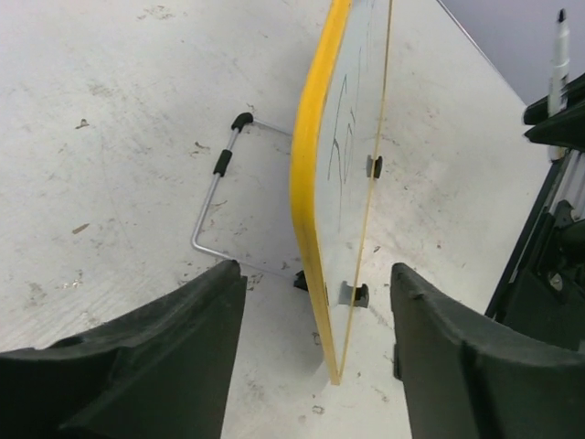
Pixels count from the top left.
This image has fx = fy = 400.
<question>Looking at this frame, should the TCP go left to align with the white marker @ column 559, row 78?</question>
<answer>no</answer>
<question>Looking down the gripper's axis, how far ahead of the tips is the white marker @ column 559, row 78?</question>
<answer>157 millimetres</answer>
